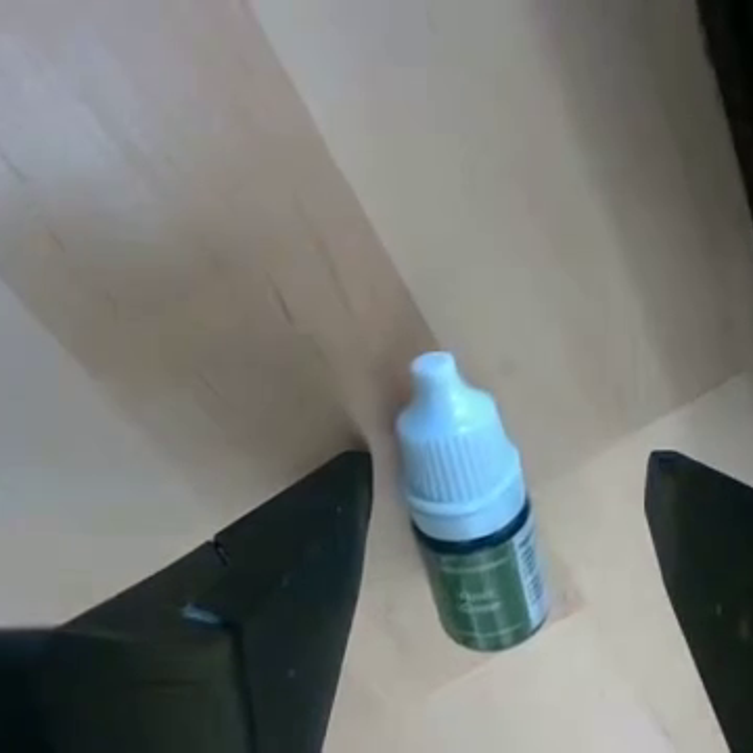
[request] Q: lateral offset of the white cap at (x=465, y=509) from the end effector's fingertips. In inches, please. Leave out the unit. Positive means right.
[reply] -0.4
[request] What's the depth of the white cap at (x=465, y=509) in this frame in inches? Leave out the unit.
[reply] 4.0
